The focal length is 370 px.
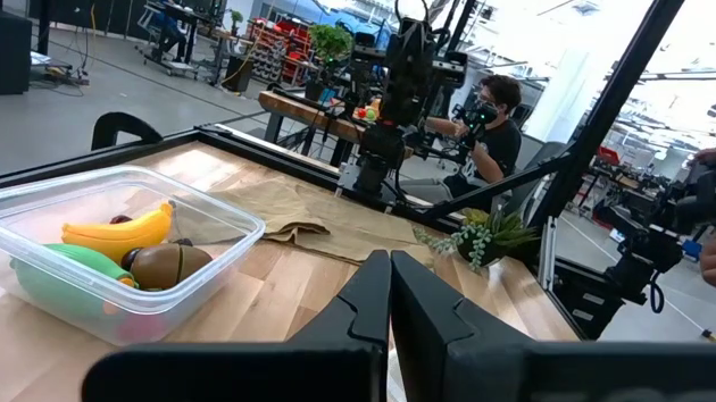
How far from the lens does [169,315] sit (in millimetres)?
257

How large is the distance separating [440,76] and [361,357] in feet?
1.992

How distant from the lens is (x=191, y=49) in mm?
5099

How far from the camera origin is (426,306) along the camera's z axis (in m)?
0.070

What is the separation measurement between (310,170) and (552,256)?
0.514 meters

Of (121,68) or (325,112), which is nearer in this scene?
(325,112)

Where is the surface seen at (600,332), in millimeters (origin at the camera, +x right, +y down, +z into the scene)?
(533, 289, 793)

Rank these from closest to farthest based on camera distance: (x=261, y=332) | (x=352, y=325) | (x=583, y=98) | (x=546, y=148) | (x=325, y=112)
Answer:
(x=352, y=325), (x=261, y=332), (x=325, y=112), (x=546, y=148), (x=583, y=98)

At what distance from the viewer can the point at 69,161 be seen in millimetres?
464

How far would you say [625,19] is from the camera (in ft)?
12.852

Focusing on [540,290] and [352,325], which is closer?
[352,325]

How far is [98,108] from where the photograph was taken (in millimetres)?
3233

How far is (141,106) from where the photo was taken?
142.95 inches

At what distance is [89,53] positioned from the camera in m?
4.543

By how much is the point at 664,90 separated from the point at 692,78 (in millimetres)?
246

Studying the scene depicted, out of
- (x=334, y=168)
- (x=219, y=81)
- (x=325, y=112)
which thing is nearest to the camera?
(x=334, y=168)

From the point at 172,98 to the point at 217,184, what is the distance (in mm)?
4297

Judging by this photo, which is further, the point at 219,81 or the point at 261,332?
the point at 219,81

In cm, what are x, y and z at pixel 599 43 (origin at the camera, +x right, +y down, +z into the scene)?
(273.4, -178.1, 412.1)

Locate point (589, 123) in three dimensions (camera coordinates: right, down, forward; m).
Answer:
(0.433, -0.146, 0.682)

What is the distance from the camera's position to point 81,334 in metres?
0.268

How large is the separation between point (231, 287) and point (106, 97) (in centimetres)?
404.4

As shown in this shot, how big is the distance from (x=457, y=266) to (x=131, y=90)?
445.8 cm
